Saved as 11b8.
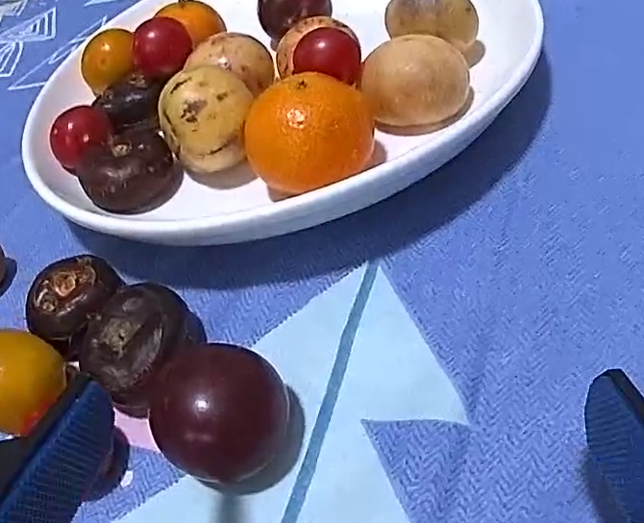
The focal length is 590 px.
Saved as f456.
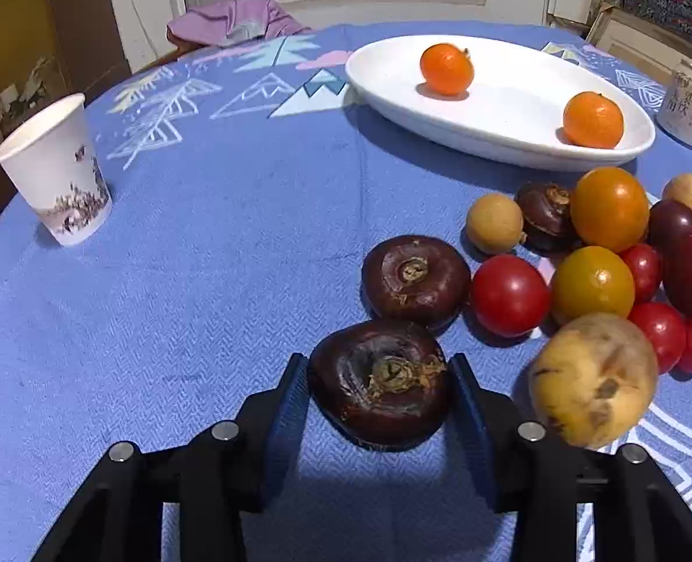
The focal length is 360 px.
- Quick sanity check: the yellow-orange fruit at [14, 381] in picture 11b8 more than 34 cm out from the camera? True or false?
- False.
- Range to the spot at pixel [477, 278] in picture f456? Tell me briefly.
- Roughly 12.9 cm from the viewpoint.
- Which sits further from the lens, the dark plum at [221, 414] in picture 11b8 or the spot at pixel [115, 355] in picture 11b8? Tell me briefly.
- The spot at pixel [115, 355] in picture 11b8 sits farther back.
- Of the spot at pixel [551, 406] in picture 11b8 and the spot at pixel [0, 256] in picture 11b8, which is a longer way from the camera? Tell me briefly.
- My answer is the spot at pixel [0, 256] in picture 11b8.
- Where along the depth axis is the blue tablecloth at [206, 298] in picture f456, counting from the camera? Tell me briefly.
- It's 15.7 cm away.
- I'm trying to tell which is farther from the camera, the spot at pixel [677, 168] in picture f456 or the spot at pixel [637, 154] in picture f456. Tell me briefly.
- The spot at pixel [677, 168] in picture f456 is further away.
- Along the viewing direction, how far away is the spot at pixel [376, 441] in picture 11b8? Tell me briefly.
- 16.5 cm.
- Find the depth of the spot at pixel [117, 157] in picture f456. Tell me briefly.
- About 26.4 cm from the camera.
